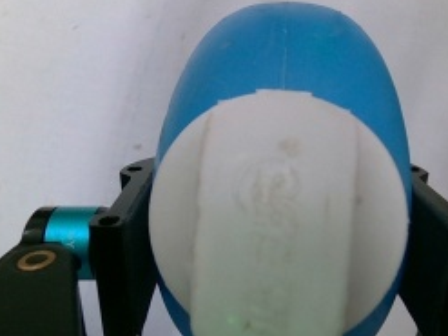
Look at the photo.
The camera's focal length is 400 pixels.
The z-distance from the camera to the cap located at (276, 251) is 64 millimeters.
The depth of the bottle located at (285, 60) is 82 millimeters.
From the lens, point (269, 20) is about 94 millimeters away.
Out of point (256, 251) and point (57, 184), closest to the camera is point (256, 251).
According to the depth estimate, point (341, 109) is 69 millimeters from the camera.
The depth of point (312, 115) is 69 millimeters.
